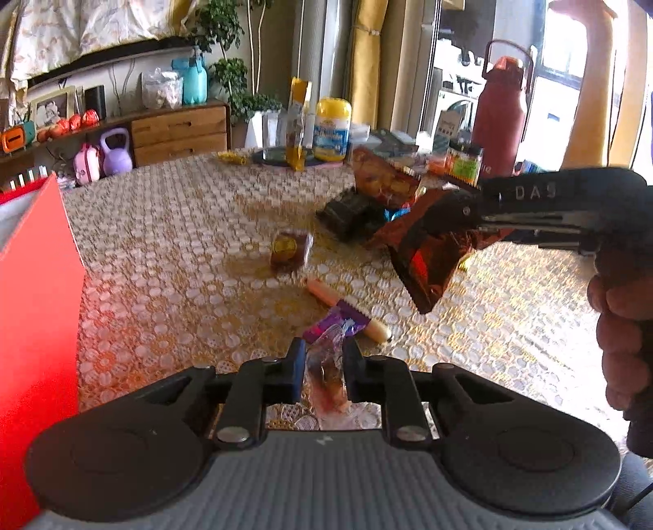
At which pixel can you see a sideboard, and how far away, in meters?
[180,131], 1.271 meters

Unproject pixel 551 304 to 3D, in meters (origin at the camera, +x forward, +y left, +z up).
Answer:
(0.250, -0.234, -0.034)

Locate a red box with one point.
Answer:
(37,306)

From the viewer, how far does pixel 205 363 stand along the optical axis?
0.593ft

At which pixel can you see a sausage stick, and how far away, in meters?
(327, 294), 0.229 meters

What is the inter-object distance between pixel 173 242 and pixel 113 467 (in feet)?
0.909

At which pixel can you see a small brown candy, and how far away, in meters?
(290, 249), 0.250 meters

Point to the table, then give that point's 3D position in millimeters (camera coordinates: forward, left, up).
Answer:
(184, 245), at (284, 140, 27)

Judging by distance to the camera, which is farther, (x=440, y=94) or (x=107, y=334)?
(x=440, y=94)

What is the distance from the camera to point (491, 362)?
193 mm

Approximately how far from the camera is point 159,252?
0.889ft

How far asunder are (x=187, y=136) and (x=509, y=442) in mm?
1612

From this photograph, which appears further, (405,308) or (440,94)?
(440,94)

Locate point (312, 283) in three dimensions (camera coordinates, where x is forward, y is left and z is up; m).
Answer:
(0.237, 0.009, -0.009)

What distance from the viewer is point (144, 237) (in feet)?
0.962

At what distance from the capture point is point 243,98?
1369 mm

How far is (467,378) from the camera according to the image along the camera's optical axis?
0.276 ft

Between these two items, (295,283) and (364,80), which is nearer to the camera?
(295,283)

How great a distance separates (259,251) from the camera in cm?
28.4

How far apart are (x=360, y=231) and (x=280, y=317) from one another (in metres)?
0.144

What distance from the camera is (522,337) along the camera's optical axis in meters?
0.214

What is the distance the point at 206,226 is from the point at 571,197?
0.321m
